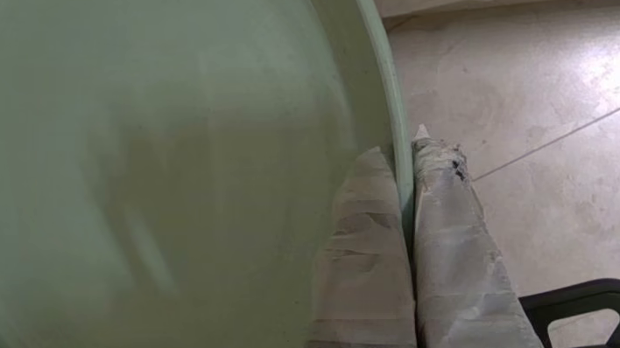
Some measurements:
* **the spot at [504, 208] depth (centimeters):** 105.4
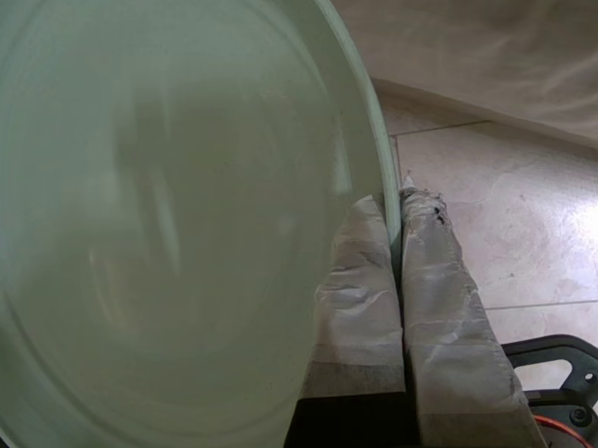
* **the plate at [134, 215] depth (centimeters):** 18.4
